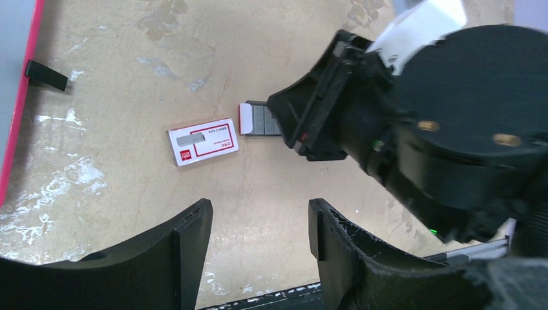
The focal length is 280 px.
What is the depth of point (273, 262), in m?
0.354
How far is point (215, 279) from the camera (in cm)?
31.7
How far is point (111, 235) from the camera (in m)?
0.263
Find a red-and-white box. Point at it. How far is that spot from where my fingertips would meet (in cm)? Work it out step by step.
Where the fingertips would meet: at (263, 204), depth ≈ 14.8 cm
Red-and-white box: at (202, 141), depth ≈ 28.9 cm
Forward = object depth - fingertip depth = 28.9 - 14.8 = 14.1 cm
Right of the fingertips ≈ -7.1 cm
Down from the fingertips ≈ -4.2 cm
Total distance = √(forward² + right² + down²) = √(14.1² + (-7.1)² + (-4.2)²) = 16.3 cm
